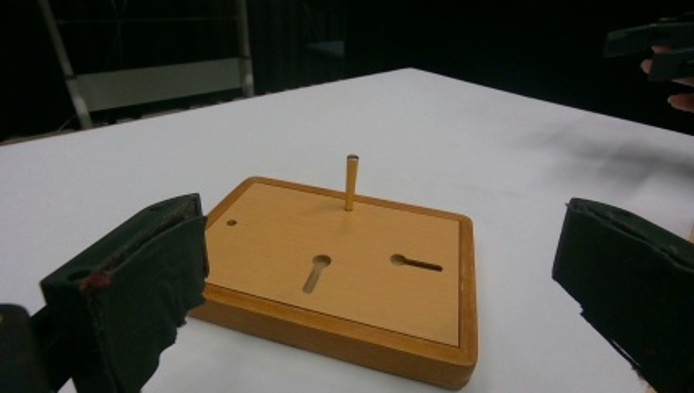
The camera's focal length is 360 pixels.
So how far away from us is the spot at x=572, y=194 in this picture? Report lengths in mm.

roughly 327mm

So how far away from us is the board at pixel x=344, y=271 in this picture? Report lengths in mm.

roughly 197mm

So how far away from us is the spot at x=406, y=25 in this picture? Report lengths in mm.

roughly 856mm

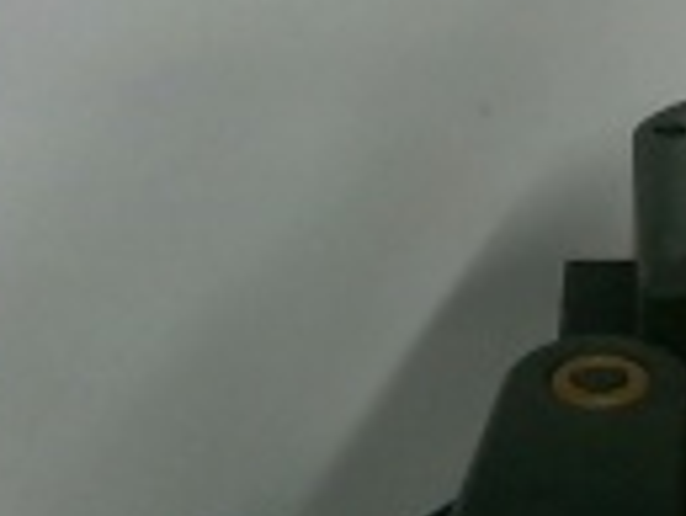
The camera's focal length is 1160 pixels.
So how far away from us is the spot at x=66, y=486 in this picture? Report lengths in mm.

roughly 125mm

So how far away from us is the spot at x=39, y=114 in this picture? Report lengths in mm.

roughly 137mm

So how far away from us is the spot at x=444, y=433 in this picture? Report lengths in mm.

roughly 118mm

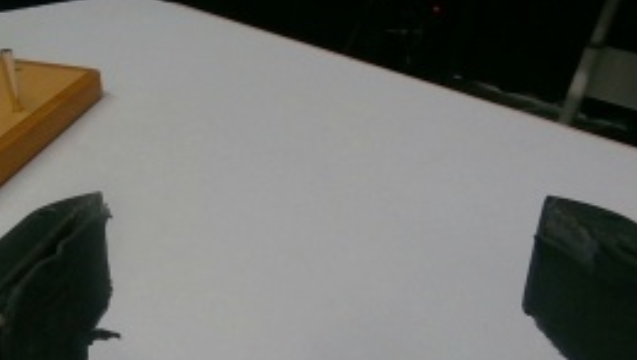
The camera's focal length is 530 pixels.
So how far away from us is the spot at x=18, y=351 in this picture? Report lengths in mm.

roughly 62mm

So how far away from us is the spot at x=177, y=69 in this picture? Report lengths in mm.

roughly 479mm

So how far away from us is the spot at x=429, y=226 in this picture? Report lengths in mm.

roughly 308mm

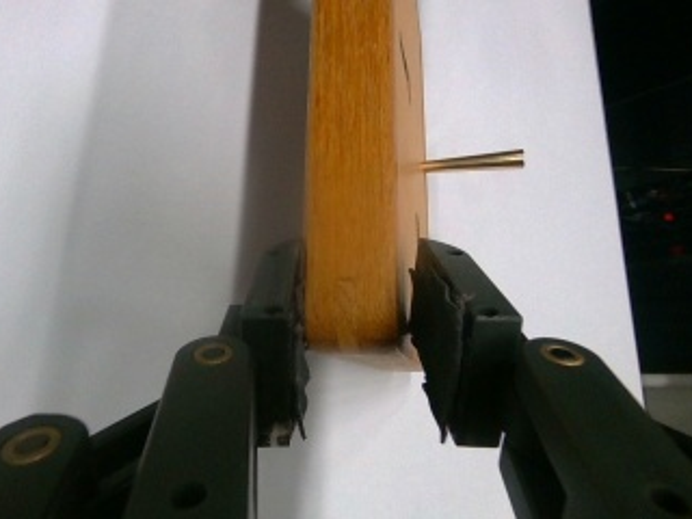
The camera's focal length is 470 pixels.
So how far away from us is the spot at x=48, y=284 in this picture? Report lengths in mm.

roughly 122mm

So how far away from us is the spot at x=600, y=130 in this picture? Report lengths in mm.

roughly 475mm

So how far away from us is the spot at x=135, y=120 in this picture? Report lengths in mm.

roughly 147mm

